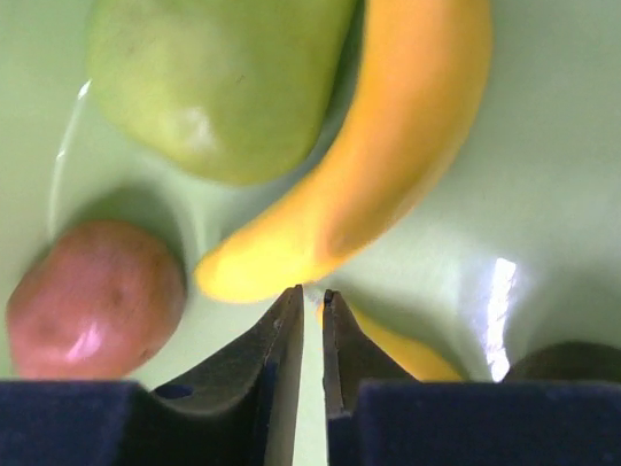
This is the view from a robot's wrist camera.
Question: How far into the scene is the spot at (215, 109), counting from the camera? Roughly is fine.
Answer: 129 mm.

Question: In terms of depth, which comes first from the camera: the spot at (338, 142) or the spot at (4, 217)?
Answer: The spot at (338, 142).

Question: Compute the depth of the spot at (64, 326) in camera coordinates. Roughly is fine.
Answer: 204 mm.

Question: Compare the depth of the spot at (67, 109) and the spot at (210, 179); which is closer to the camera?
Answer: The spot at (210, 179).

